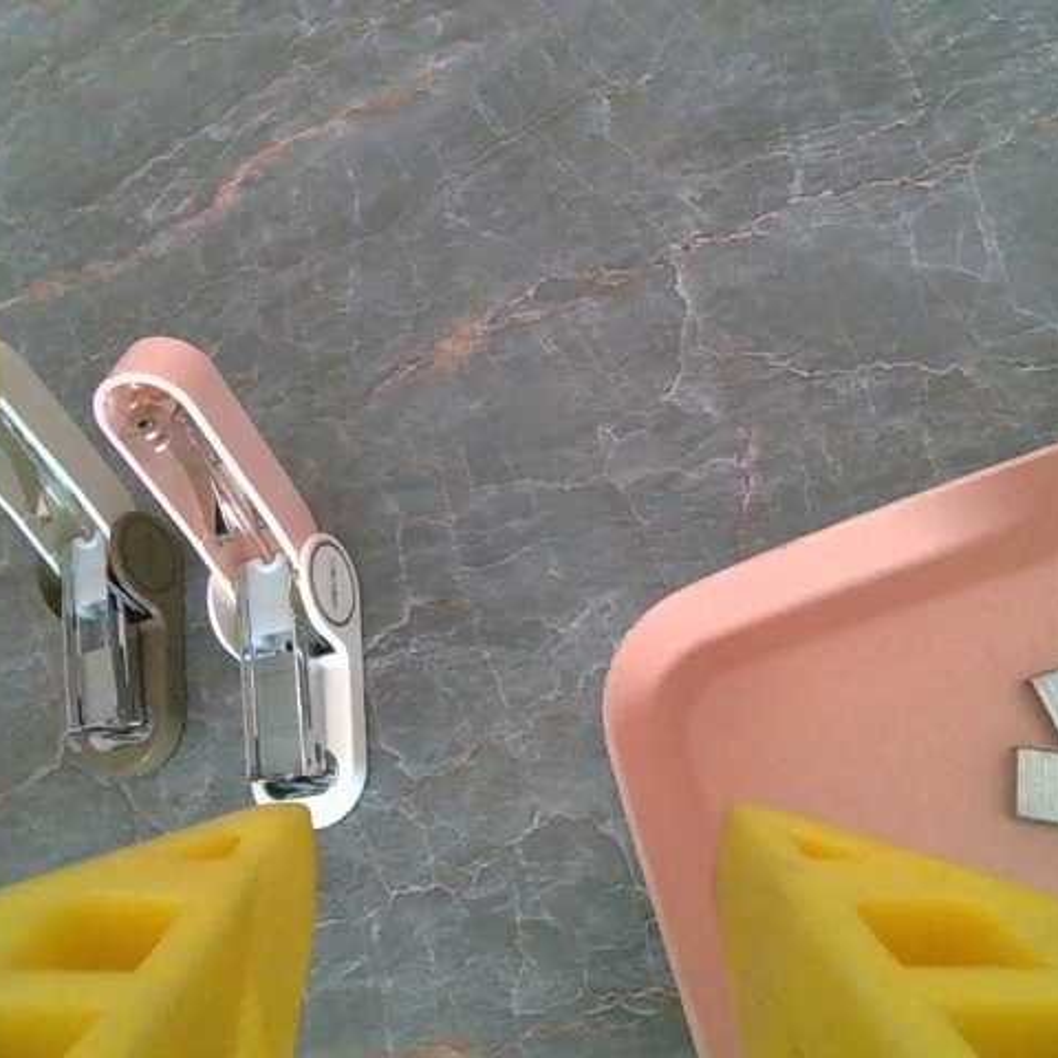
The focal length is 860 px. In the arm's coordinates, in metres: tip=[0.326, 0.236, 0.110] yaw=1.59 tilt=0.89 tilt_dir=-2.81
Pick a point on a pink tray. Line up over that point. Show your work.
Pink tray: pixel (836, 682)
Where the gripper would land: (623, 851)
Offset right in the picture: about 0.035 m
Offset up in the picture: about 0.031 m
Picture right, in the arm's axes = (cos(yaw), sin(yaw)) = (cos(1.59), sin(1.59)) = (-0.019, 1.000)
Picture up, in the arm's axes = (-sin(yaw), cos(yaw)) = (-1.000, -0.019)
Move = offset right * picture right + offset up * picture up = 0.035 * (-0.019, 1.000) + 0.031 * (-1.000, -0.019) = (-0.032, 0.034) m
Target = tip + move = (0.326, 0.236) + (-0.032, 0.034) = (0.294, 0.270) m
Distance to move = sqrt((-0.032)^2 + 0.034^2) = 0.047 m
Lined up already (within 0.02 m)? 0.047 >= 0.02, so no
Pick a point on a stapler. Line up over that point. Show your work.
Stapler: pixel (281, 594)
Where the gripper would land: (623, 851)
Offset right in the picture: about -0.084 m
Offset up in the picture: about 0.057 m
Picture right, in the arm's axes = (cos(yaw), sin(yaw)) = (cos(1.59), sin(1.59)) = (-0.019, 1.000)
Picture up, in the arm's axes = (-sin(yaw), cos(yaw)) = (-1.000, -0.019)
Move = offset right * picture right + offset up * picture up = -0.084 * (-0.019, 1.000) + 0.057 * (-1.000, -0.019) = (-0.055, -0.085) m
Target = tip + move = (0.326, 0.236) + (-0.055, -0.085) = (0.271, 0.151) m
Distance to move = sqrt((-0.055)^2 + (-0.085)^2) = 0.101 m
Lined up already (within 0.02 m)? 0.101 >= 0.02, so no
